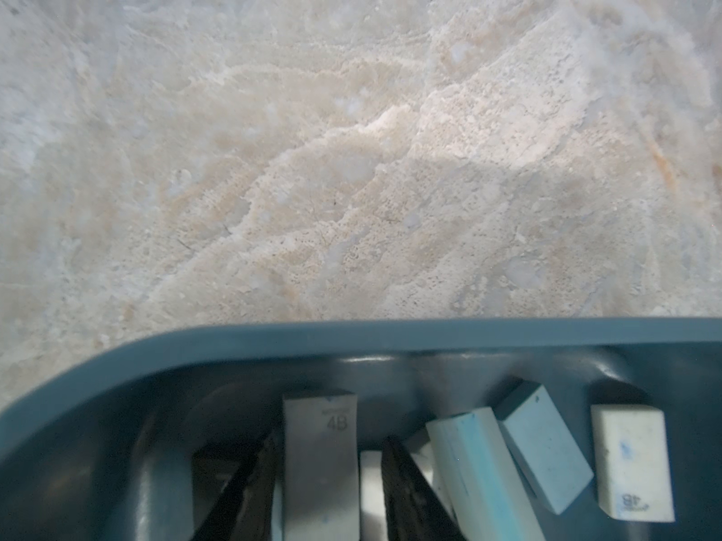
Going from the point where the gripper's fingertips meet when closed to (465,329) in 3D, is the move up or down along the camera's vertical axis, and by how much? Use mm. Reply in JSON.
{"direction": "up", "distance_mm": 40}

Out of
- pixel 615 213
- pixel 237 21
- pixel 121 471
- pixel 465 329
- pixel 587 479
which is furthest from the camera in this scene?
pixel 615 213

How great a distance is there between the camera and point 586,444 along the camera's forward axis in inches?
6.03

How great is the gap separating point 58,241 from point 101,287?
0.067ft

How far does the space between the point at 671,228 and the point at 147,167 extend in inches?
10.24

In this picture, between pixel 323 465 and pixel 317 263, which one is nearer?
pixel 323 465

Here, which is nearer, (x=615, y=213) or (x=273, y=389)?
(x=273, y=389)

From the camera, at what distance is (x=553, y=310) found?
156mm

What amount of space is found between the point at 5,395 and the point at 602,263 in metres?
0.256

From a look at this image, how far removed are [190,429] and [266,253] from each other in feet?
0.211

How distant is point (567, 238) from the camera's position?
162 mm

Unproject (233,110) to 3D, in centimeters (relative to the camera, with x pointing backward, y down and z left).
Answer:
(-11.6, -5.9, 5.1)

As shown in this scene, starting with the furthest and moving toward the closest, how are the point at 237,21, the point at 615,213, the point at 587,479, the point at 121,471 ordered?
the point at 615,213 > the point at 587,479 > the point at 237,21 > the point at 121,471

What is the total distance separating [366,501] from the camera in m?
0.106

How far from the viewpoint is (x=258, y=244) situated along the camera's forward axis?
0.116 meters

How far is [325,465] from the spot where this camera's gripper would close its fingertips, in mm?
9

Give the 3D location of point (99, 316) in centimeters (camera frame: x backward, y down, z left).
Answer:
(-9.7, 1.5, 9.2)

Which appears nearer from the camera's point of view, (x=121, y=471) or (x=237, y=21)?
(x=121, y=471)

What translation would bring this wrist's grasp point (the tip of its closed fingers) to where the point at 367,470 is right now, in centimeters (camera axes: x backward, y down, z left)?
(-1.2, 1.4, -1.2)

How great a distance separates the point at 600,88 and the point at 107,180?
237 millimetres

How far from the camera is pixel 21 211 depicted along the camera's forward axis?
92 millimetres

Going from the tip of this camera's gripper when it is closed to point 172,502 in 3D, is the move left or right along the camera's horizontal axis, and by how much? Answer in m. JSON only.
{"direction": "left", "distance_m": 0.055}

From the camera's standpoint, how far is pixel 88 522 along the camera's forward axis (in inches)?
2.97

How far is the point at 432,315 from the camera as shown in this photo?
0.446ft

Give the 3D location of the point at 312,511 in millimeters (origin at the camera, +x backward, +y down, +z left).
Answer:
(-95, 72, 16)

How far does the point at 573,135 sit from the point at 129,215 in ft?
0.682

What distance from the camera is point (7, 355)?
8.9 cm
